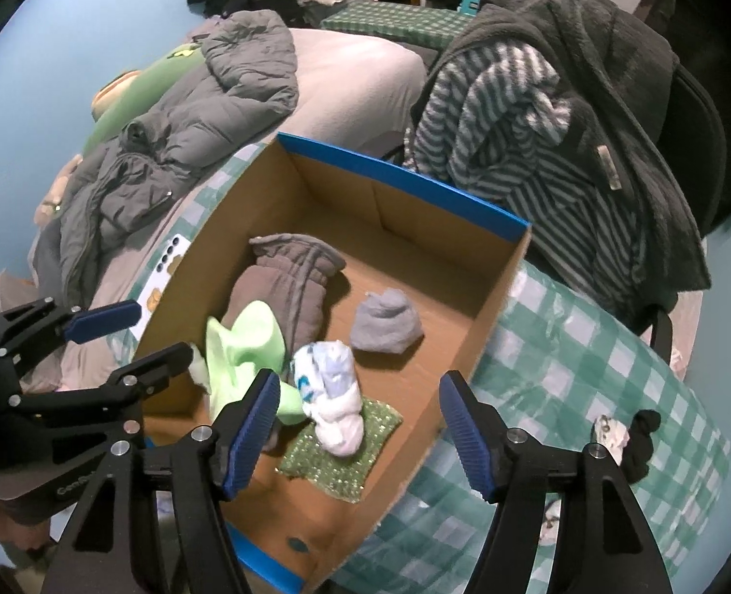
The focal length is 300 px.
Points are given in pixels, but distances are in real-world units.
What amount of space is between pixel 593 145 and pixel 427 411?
1.187ft

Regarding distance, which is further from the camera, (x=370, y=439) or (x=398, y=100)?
(x=398, y=100)

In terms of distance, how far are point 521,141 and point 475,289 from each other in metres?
0.223

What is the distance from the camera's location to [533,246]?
44.0cm

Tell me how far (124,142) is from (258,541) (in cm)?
102.4

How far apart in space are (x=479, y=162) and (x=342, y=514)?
19.07 inches

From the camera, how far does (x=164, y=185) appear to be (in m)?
0.678

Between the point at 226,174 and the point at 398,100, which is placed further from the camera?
the point at 398,100

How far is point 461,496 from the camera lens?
0.726 feet

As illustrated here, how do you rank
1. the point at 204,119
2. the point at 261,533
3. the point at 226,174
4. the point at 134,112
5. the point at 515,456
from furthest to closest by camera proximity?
the point at 134,112 → the point at 204,119 → the point at 226,174 → the point at 261,533 → the point at 515,456

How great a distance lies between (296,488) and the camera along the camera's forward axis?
0.246 metres

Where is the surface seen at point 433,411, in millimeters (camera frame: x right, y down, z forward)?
(50, 82, 201)

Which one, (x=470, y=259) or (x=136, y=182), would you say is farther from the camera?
(x=136, y=182)

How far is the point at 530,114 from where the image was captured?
25.3cm

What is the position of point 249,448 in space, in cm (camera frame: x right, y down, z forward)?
(-3.6, 4.7, 7.9)

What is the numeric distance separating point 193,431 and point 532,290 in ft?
0.963

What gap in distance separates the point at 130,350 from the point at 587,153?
2.176ft

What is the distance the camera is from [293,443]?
0.792 ft

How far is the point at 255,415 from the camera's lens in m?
0.088

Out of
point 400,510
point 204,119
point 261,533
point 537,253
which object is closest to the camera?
point 261,533

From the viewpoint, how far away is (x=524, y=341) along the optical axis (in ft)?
0.827

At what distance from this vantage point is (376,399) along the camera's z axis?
260 mm

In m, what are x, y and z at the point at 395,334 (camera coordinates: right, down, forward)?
(0.024, 0.030, 0.237)
